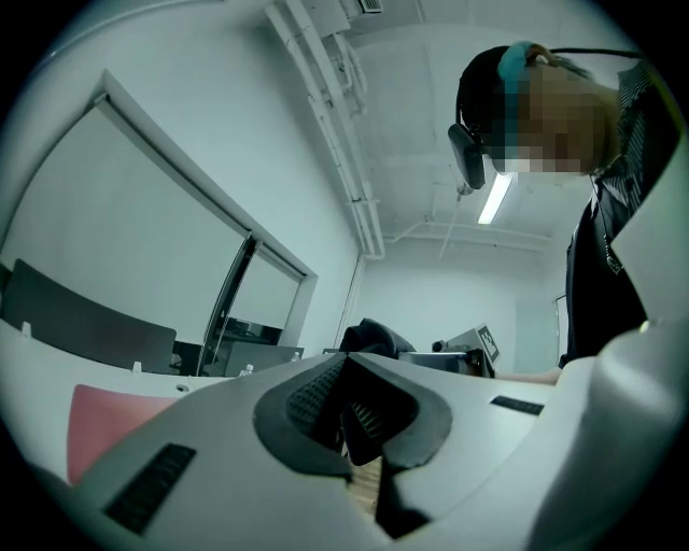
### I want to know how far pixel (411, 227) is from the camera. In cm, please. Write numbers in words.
two hundred eighty centimetres

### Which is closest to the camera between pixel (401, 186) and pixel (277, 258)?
pixel (277, 258)

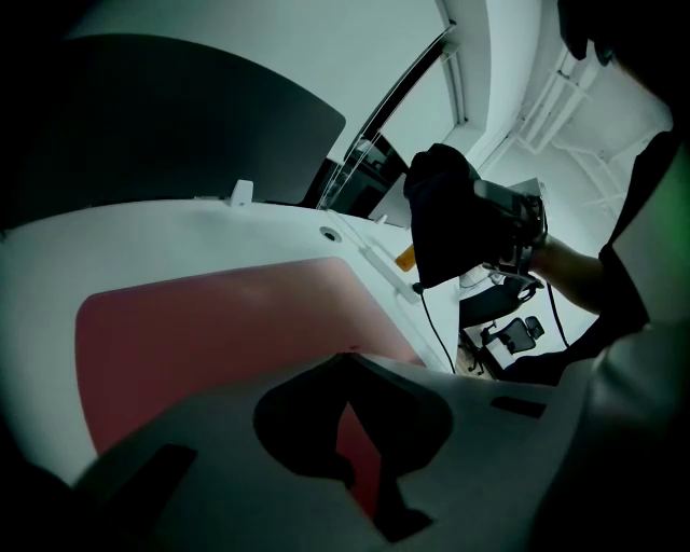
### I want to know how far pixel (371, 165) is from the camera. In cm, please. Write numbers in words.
ninety-four centimetres

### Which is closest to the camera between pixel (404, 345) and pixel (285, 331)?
pixel (285, 331)

